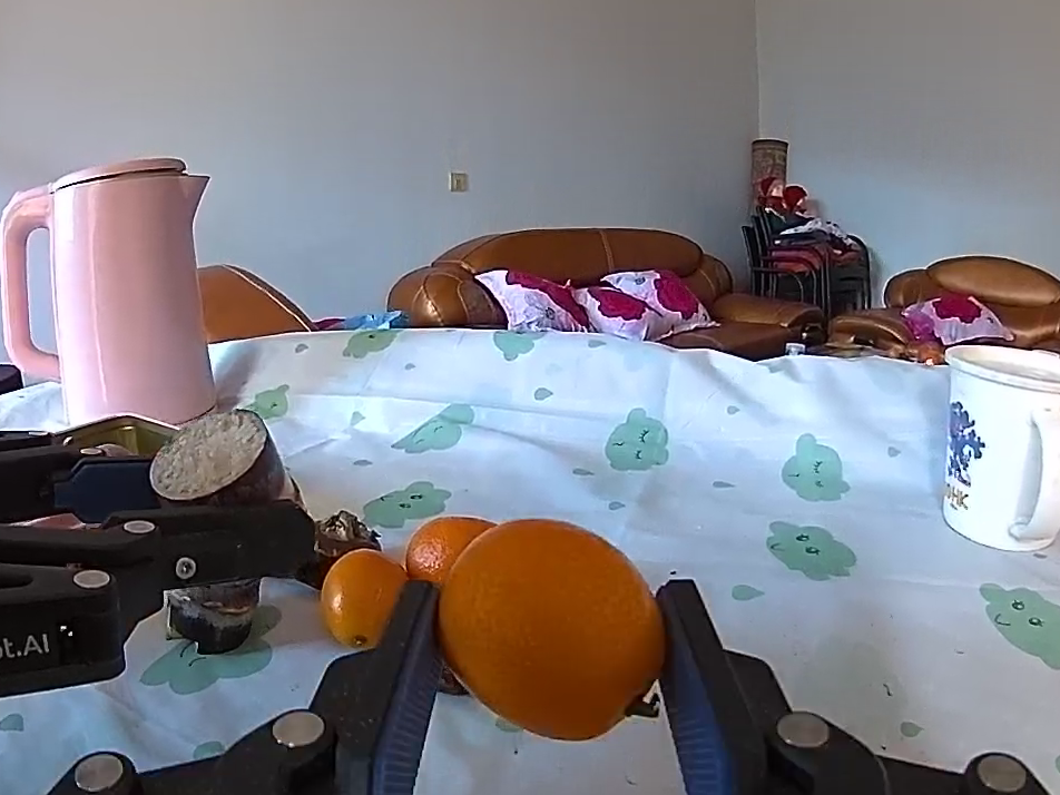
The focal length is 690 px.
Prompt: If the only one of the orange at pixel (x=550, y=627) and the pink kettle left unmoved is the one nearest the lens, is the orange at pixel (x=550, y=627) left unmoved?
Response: Yes.

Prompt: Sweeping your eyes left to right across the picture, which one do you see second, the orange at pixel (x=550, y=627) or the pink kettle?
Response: The orange.

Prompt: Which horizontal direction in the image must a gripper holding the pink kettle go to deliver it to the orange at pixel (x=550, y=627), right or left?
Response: Right.

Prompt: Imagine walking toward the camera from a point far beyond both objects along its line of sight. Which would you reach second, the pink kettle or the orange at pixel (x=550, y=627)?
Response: The orange.

